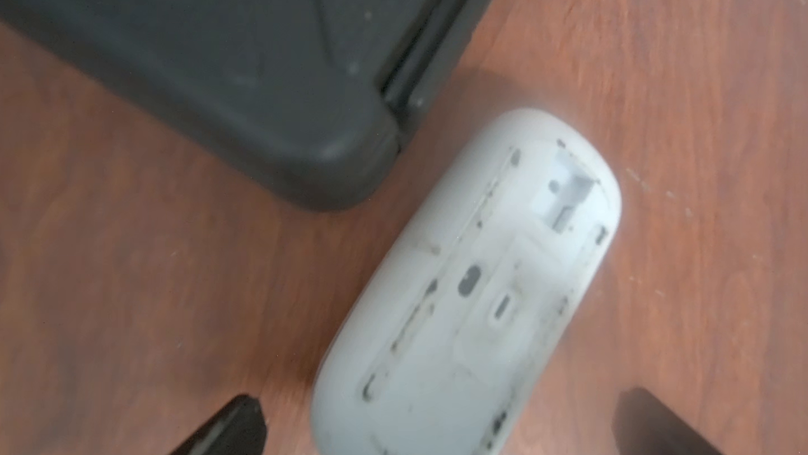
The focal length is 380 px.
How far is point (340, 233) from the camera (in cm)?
12.1
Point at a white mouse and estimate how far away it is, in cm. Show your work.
Position in the image: (439, 353)
Edge pixels: (378, 268), (546, 361)
Size in the image = √((546 − 378)² + (361 − 268)²) = 192 px
Physical size ≈ 5.3 cm
Depth = focal length × physical size / size in the image = 380 × 5.3 / 192 = 10.5 cm
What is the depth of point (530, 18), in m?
0.141
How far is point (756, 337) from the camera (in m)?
0.153
